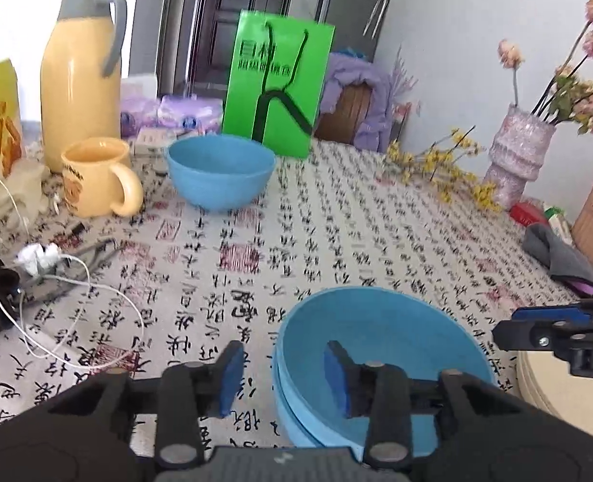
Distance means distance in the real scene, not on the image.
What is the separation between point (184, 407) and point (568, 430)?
8.6 cm

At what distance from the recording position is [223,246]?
408 millimetres

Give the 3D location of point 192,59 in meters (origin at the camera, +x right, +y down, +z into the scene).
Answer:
(-1.320, -2.358, 4.091)

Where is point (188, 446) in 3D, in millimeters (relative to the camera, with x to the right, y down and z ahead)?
(-20, 39, 58)

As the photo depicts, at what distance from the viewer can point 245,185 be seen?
42.1 centimetres

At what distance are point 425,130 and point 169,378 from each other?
80.91 inches

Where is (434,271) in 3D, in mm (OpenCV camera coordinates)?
(186, 39, 458)

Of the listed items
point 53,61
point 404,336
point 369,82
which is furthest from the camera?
point 369,82

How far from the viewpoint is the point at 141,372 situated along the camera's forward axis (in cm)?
25.0

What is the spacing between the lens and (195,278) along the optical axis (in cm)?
35.2

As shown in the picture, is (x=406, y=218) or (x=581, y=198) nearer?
(x=406, y=218)

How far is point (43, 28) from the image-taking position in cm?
193.5

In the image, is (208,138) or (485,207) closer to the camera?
(208,138)

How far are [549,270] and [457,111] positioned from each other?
4.242 ft

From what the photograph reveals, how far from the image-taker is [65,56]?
0.383 m

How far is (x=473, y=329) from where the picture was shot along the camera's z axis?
37.5cm

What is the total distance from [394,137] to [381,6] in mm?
1406

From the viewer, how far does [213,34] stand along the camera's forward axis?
4.043m

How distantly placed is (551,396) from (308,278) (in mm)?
317

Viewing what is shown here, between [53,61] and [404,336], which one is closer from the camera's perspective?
[404,336]

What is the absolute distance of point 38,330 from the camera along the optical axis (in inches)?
9.65

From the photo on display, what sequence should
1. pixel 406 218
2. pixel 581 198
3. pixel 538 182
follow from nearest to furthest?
pixel 406 218, pixel 581 198, pixel 538 182

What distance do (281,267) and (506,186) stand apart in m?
0.607
